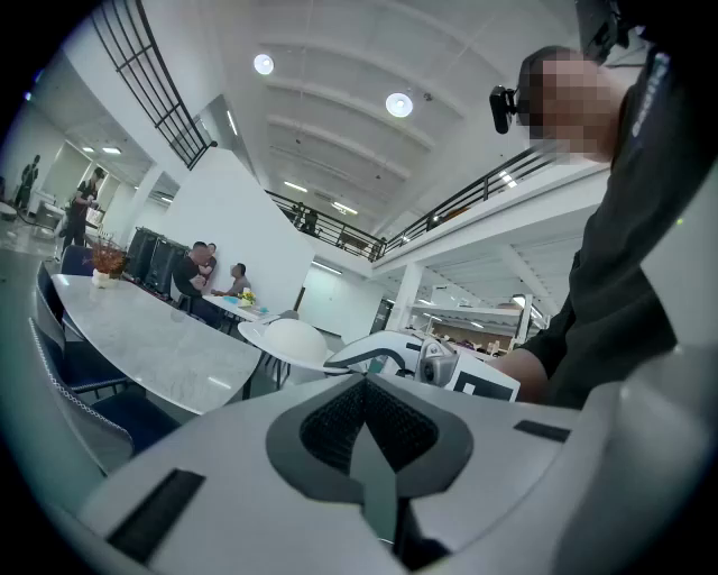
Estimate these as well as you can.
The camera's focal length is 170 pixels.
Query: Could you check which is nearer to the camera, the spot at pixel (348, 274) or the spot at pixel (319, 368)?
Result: The spot at pixel (319, 368).
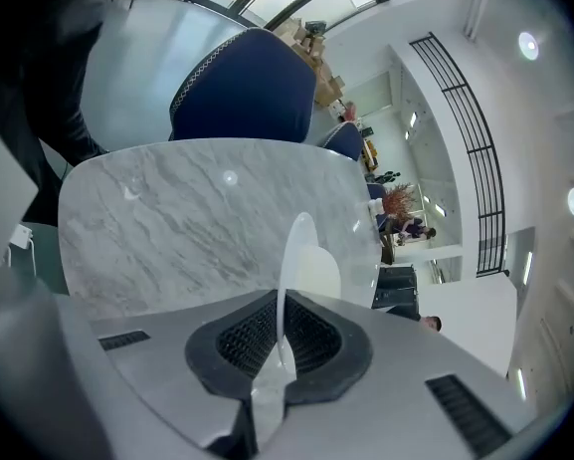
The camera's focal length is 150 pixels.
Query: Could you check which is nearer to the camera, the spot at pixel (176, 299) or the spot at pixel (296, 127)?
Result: The spot at pixel (176, 299).
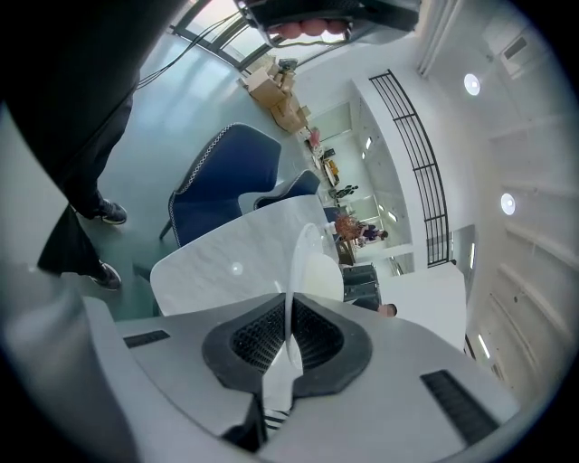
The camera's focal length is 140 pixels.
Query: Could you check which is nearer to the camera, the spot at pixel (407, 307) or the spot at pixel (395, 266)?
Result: The spot at pixel (407, 307).
